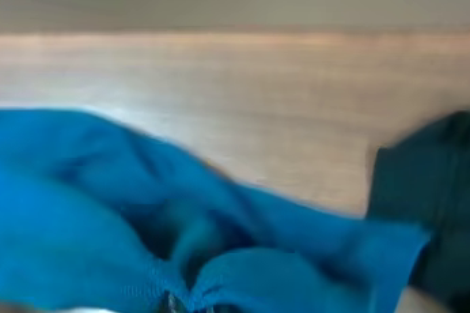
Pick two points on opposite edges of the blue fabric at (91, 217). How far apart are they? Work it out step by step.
Actual size ≈ 18.8 cm
Opposite edges: (70, 306), (115, 124)
Size in pixels = √((115 − 70)² + (306 − 124)²) = 187 px
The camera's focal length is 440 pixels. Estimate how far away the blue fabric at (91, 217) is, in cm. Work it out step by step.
Depth = focal length × actual size ÷ size in pixels = 440 × 18.8 ÷ 187 = 44.2 cm
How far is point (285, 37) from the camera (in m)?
0.46
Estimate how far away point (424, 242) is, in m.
0.34
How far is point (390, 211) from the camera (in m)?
0.37
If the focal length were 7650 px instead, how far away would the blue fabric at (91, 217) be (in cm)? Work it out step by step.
Depth = focal length × actual size ÷ size in pixels = 7650 × 18.8 ÷ 187 = 769.1 cm
